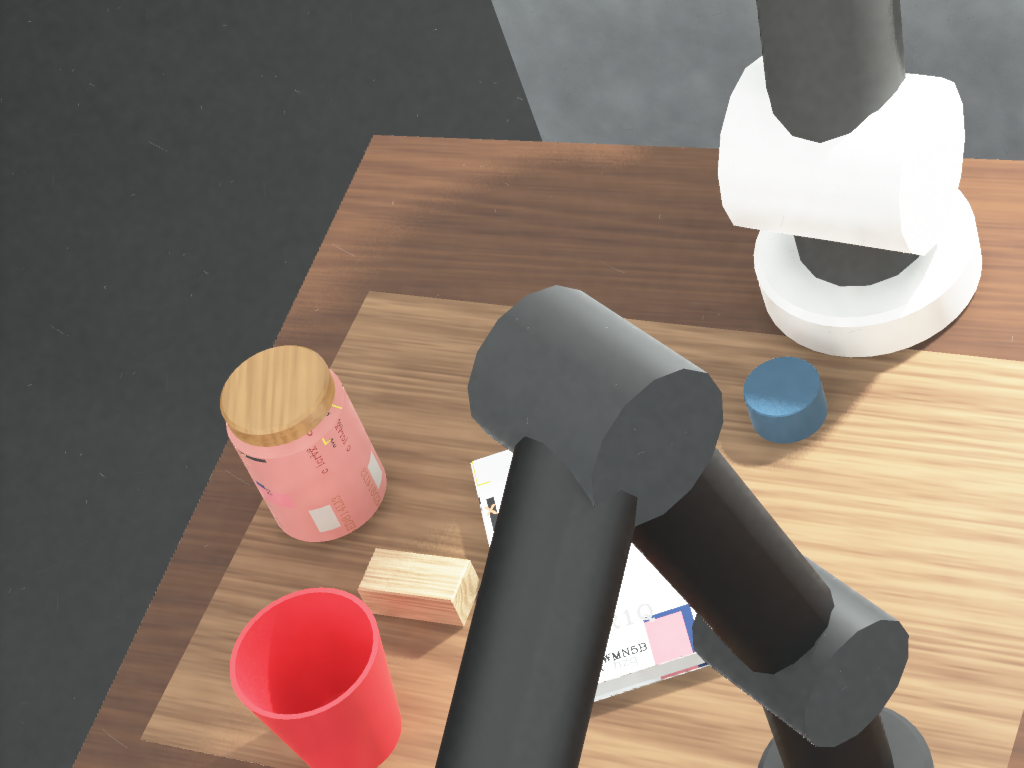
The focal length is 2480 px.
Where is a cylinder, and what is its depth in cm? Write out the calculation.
Pixel: (785, 399)
Opposite edges: (773, 359), (798, 440)
Size in the image = sqrt((798 - 773)^2 + (440 - 359)^2) = 85 px
Real size ≈ 4.9 cm
Distance = focal length * real size / size in the image = 2480 * 4.9 / 85 = 143.0 cm
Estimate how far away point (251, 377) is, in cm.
142.8
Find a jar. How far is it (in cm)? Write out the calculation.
Pixel: (303, 443)
Opposite edges: (257, 353), (346, 533)
Size in the image = sqrt((346 - 257)^2 + (533 - 353)^2) = 201 px
Real size ≈ 12.0 cm
Distance = focal length * real size / size in the image = 2480 * 12.0 / 201 = 148.1 cm
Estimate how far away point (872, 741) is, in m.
1.189
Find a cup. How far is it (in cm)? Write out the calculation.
Pixel: (314, 671)
Opposite edges: (243, 703), (387, 666)
Size in the image = sqrt((387 - 243)^2 + (703 - 666)^2) = 149 px
Real size ≈ 7.9 cm
Distance = focal length * real size / size in the image = 2480 * 7.9 / 149 = 131.5 cm
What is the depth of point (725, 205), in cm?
141.6
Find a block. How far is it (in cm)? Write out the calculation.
Pixel: (419, 586)
Opposite edges: (414, 618), (423, 554)
Size in the image = sqrt((423 - 414)^2 + (618 - 554)^2) = 65 px
Real size ≈ 3.7 cm
Distance = focal length * real size / size in the image = 2480 * 3.7 / 65 = 141.2 cm
